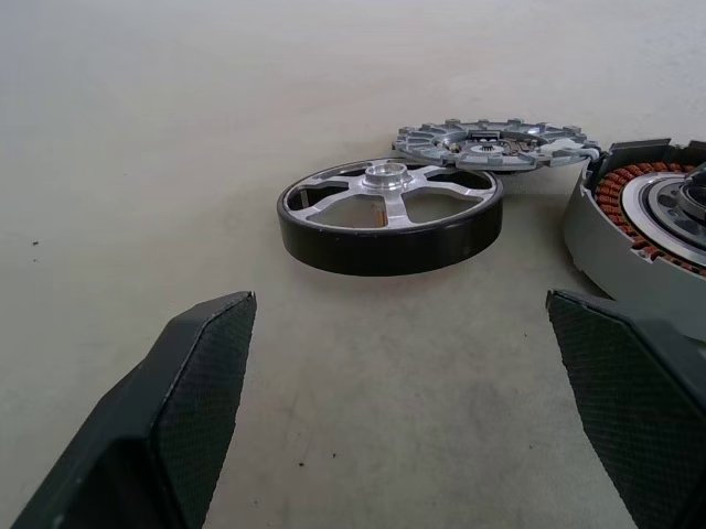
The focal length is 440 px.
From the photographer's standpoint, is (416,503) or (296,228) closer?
(416,503)

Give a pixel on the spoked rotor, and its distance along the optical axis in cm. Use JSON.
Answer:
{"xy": [389, 215], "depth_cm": 15.9}

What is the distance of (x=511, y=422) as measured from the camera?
12.4cm

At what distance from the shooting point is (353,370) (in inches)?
5.40

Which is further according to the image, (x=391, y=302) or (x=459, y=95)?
(x=459, y=95)

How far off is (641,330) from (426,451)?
0.069 meters

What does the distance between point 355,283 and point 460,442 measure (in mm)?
68

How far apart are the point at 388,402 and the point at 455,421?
0.065 ft

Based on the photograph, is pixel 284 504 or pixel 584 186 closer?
pixel 284 504

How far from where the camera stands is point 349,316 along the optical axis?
153 millimetres

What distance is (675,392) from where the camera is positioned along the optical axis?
0.061m

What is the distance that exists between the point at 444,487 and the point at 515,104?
24.8 cm

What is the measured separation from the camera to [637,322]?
0.237ft

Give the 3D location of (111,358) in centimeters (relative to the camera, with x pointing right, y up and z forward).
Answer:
(-7.9, -3.1, 14.0)

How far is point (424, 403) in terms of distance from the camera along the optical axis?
0.422 ft

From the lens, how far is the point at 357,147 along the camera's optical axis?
240mm

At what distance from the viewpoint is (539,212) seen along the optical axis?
0.196 meters

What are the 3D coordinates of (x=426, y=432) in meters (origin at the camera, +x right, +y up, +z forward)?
(0.020, -0.048, 0.122)
